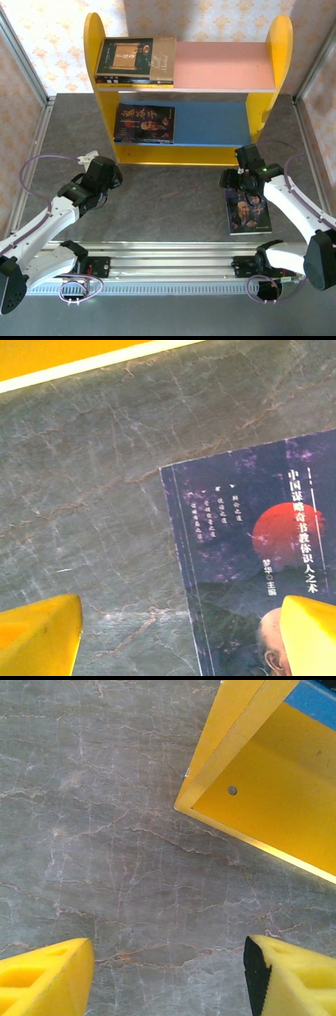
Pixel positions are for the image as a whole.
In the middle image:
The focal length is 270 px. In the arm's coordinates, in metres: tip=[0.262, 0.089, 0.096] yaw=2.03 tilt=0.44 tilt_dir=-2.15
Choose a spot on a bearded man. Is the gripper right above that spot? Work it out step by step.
Bearded man: at (273, 637)
Going straight down, the gripper lands at: (209, 557)
Gap right in the picture ≈ 0.037 m
Gap up in the picture ≈ -0.046 m
Picture right, in the arm's axes = (cos(yaw), sin(yaw)) = (cos(2.03), sin(2.03)) = (-0.443, 0.896)
Picture up, in the arm's axes = (-sin(yaw), cos(yaw)) = (-0.896, -0.443)
Move = gap right × picture right + gap up × picture up = 0.037 × (-0.443, 0.896) + (-0.046) × (-0.896, -0.443) = (0.025, 0.054) m
Goal = tip + move = (0.262, 0.089) + (0.025, 0.054) = (0.287, 0.143) m
Length of the move = √(0.025² + 0.054²) = 0.060 m
Lined up (within 0.02 m)? 0.060 ≥ 0.02, so no
